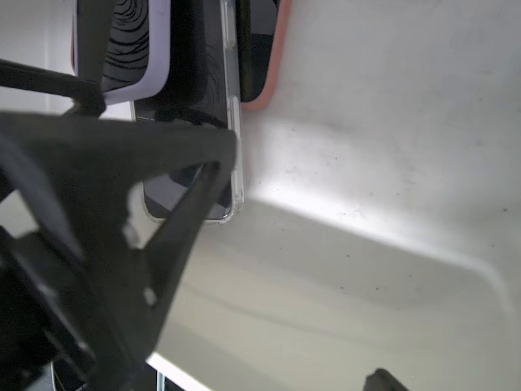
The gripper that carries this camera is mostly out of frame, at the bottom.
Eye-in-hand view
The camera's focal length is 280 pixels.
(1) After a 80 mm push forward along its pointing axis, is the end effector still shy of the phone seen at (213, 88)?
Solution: Yes.
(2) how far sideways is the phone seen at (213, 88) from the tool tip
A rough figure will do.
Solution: 2 cm left, approximately.
